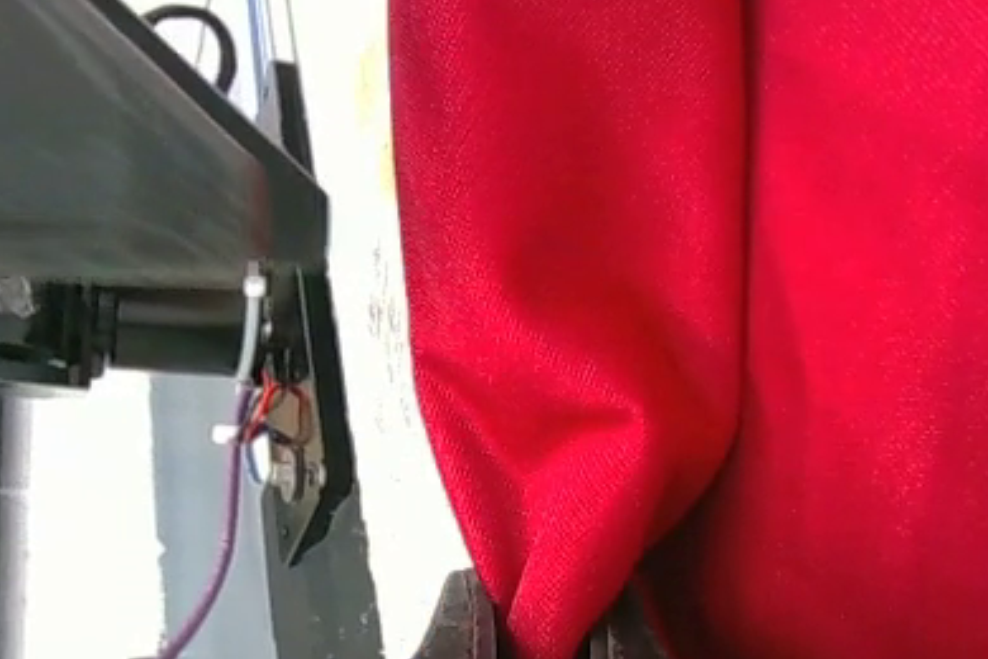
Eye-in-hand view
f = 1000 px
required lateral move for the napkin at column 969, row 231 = right
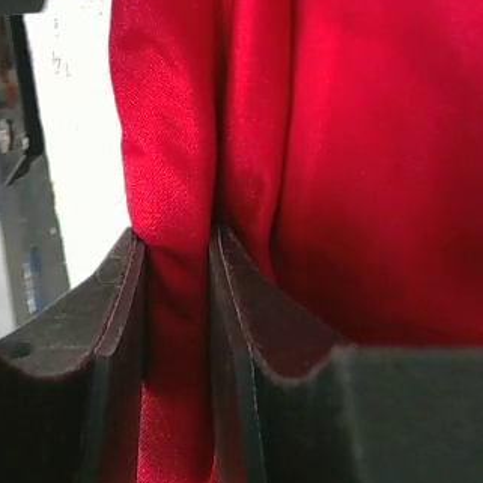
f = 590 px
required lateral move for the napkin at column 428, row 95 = right
